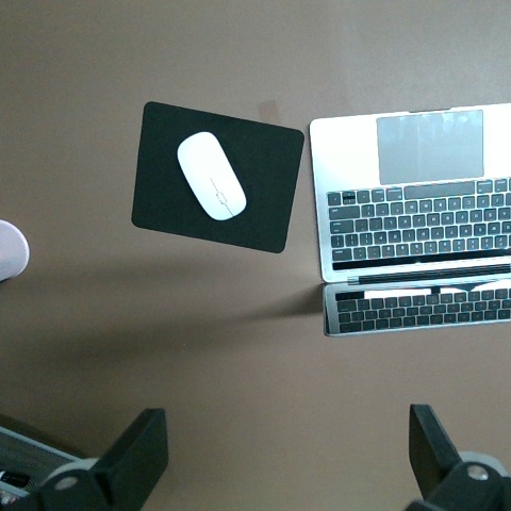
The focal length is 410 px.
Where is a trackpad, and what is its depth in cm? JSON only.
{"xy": [423, 146], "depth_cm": 52.2}
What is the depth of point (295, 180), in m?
0.54
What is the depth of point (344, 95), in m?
0.52
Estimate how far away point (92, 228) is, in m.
0.55
